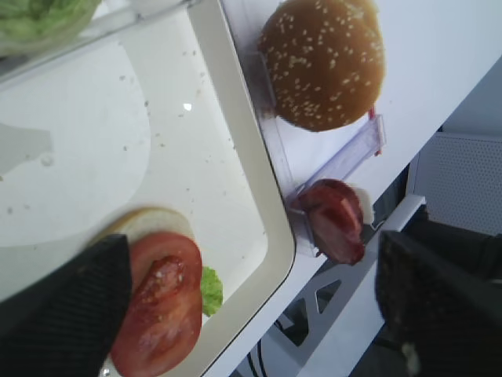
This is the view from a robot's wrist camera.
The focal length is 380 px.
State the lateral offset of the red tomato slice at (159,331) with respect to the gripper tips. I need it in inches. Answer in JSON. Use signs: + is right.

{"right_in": -2.2}

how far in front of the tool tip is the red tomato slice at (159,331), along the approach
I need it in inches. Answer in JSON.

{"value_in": 3.1}

